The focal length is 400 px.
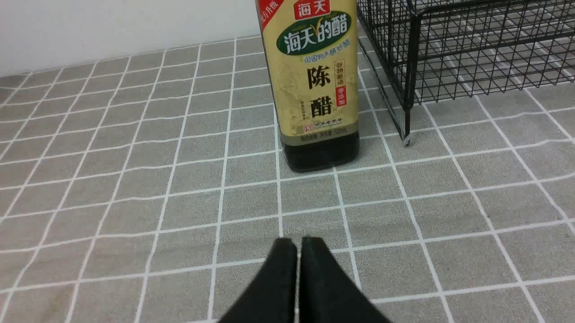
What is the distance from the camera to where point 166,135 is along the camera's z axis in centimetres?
42.1

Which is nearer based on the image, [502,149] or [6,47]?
[502,149]

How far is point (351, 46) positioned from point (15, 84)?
0.51m

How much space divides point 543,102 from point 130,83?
0.46 metres

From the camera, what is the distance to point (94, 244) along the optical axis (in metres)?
0.32

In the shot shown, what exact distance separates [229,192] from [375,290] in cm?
14.8

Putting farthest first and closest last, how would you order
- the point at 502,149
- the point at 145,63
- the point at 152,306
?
the point at 145,63, the point at 502,149, the point at 152,306

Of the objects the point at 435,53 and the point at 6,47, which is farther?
the point at 6,47

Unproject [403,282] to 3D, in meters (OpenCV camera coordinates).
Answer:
(0.074, 0.075, 0.262)

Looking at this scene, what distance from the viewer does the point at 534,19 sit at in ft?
1.61

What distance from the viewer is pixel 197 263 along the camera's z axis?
29.6 centimetres

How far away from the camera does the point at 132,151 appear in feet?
1.34

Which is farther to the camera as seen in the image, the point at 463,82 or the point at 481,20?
the point at 481,20

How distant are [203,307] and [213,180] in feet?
0.40

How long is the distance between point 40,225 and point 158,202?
0.333 ft

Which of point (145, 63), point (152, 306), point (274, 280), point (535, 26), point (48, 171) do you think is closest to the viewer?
point (274, 280)

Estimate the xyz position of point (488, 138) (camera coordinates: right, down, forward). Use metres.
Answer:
(0.172, -0.024, 0.351)

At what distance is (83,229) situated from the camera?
336 mm

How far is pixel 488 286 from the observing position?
0.25m

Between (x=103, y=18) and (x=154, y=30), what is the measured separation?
6.6 cm

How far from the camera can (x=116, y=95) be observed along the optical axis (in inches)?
19.61

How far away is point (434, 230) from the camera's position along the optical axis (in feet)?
0.95

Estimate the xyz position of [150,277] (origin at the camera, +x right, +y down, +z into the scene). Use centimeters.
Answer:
(-9.9, 8.0, 29.2)
